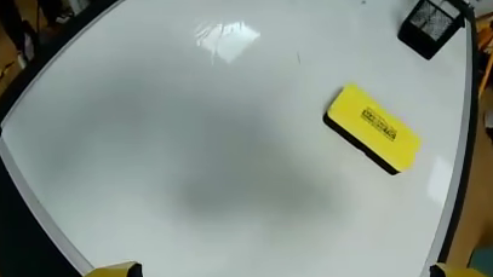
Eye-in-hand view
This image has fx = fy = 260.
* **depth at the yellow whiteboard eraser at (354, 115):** 26.0 cm
